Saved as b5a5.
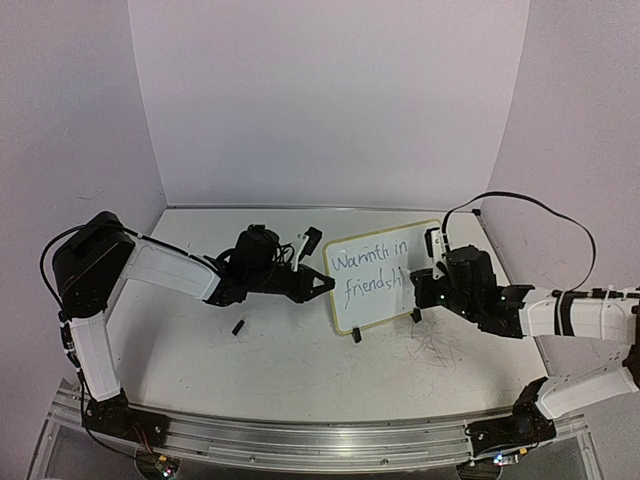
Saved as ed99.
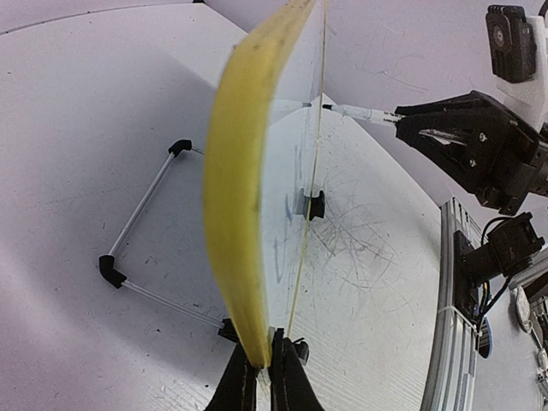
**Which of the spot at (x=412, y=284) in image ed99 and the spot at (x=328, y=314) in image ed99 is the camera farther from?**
spot at (x=412, y=284) in image ed99

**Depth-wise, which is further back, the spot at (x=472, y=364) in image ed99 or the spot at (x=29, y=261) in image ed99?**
spot at (x=472, y=364) in image ed99

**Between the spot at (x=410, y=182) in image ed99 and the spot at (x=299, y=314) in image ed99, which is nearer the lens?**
spot at (x=299, y=314) in image ed99

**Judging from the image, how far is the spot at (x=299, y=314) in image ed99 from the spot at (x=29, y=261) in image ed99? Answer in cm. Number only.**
22.5

